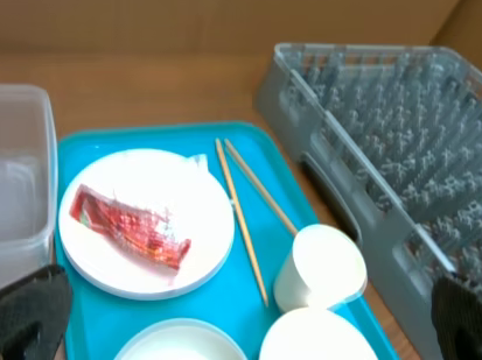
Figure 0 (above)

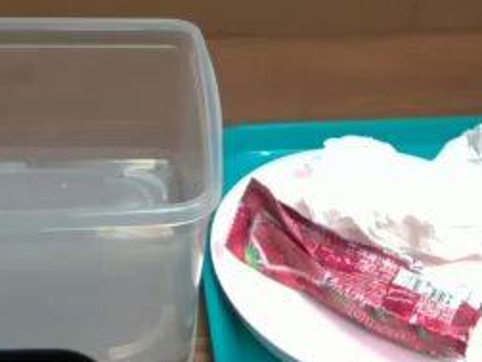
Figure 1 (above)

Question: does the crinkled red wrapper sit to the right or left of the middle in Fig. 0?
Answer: Left

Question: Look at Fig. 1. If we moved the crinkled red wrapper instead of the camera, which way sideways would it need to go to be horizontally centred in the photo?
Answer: Left

